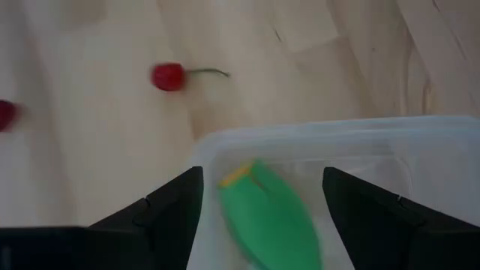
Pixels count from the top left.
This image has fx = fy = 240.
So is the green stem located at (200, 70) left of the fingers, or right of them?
left
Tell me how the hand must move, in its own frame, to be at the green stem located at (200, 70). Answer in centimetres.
4.5 cm left / 3.8 cm up / 11.4 cm forward
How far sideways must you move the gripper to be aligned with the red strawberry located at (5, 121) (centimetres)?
21.2 cm left
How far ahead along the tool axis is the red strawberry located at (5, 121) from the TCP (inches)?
3.9 in
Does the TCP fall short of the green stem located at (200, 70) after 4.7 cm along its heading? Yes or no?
yes
